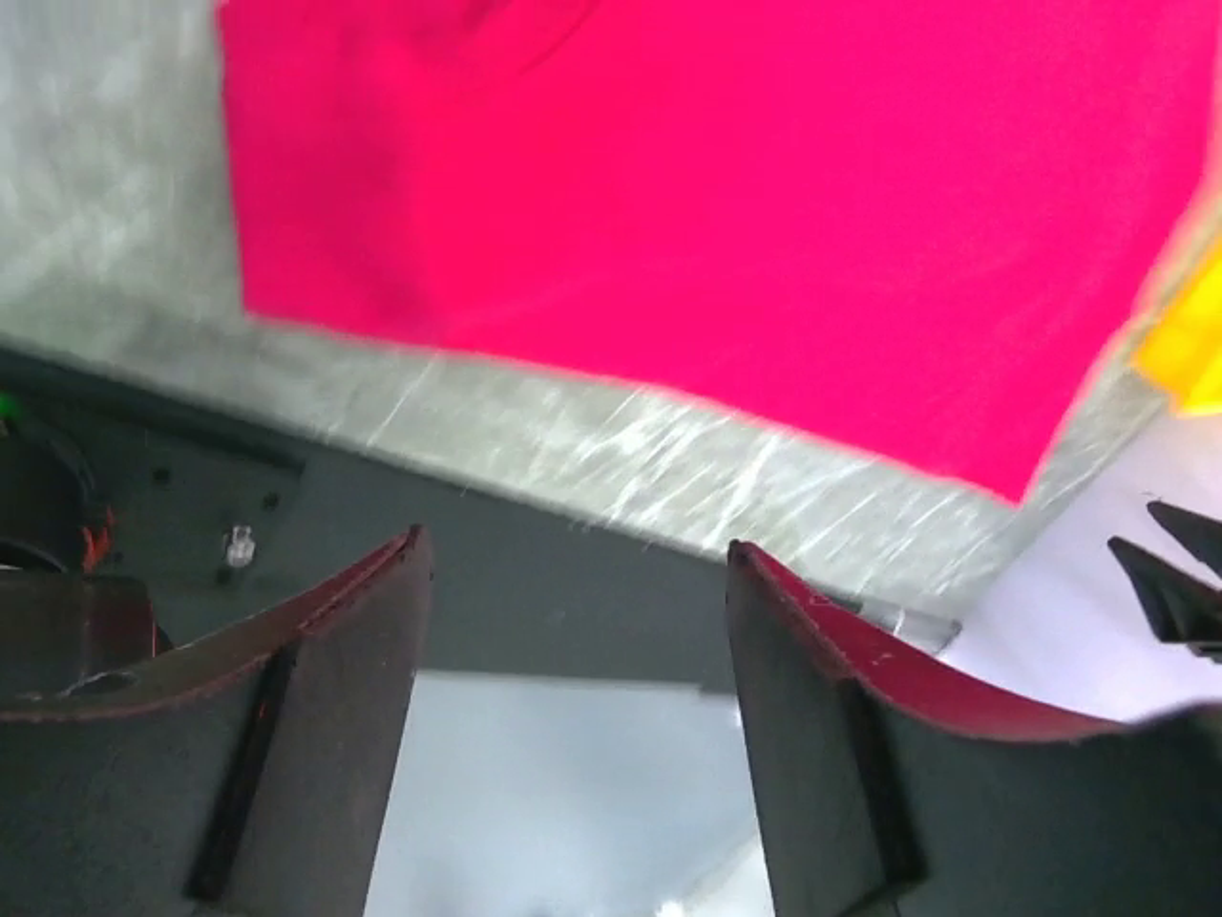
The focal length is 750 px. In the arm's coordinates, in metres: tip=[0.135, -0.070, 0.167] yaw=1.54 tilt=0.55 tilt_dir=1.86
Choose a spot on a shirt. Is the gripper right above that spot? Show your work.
Shirt: at (726, 191)
Spot straight below the gripper: (365, 254)
Error right in the image ≈ 0.145 m
Error up in the image ≈ -0.005 m (as if seen from straight overhead; perspective puts the point's pixel above the landing spot)
Image right, in the arm's axes = (cos(yaw), sin(yaw)) = (cos(1.54), sin(1.54)) = (0.031, 1.000)
Image up, in the arm's axes = (-sin(yaw), cos(yaw)) = (-1.000, 0.031)
Move = error right × image right + error up × image up = 0.145 × (0.031, 1.000) + (-0.005) × (-1.000, 0.031) = (0.009, 0.145) m
New position = tip + move = (0.135, -0.070) + (0.009, 0.145) = (0.144, 0.075) m
Distance to move = √(0.009² + 0.145²) = 0.145 m
Lined up (within 0.02 m)? 0.145 ≥ 0.02, so no
